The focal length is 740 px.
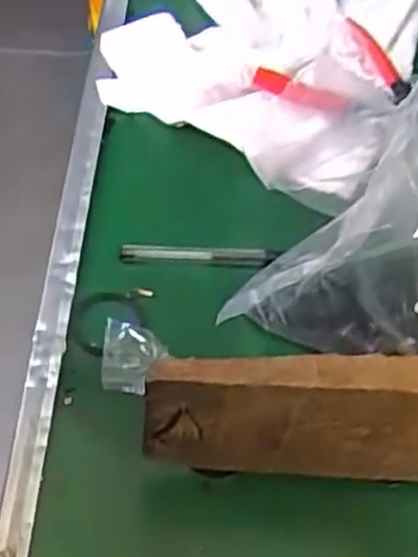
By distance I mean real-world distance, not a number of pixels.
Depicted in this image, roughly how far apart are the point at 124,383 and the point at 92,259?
0.083 m

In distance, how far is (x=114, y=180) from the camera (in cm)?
45.7

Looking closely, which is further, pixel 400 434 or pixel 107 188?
pixel 107 188

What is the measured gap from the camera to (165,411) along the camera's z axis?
0.289 meters

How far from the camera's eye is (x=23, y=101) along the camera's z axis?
158.0 centimetres

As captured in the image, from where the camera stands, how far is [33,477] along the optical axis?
344 millimetres

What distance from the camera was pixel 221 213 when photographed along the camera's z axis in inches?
16.74

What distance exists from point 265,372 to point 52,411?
0.135 m

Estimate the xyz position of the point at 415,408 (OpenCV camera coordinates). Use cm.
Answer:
(7.6, 4.9, 27.9)

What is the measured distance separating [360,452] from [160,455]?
0.284 feet

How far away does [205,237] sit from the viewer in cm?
42.2

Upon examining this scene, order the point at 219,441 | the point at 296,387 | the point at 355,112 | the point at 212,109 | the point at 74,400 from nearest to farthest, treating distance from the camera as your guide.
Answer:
the point at 296,387, the point at 219,441, the point at 74,400, the point at 355,112, the point at 212,109

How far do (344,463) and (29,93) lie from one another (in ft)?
4.549

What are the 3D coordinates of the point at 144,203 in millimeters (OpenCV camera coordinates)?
(-38, -43, 443)

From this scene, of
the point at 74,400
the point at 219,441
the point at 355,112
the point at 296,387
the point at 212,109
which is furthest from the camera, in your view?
the point at 212,109

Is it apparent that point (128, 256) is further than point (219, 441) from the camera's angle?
Yes

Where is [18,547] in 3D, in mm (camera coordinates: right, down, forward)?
(-87, 123, 323)

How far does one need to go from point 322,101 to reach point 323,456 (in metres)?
0.215

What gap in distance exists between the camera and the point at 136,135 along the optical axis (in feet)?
1.556

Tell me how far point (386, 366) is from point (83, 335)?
17.3 cm

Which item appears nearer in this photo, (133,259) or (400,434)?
(400,434)

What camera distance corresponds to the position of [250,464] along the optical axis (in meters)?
0.331

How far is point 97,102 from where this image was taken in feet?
1.541
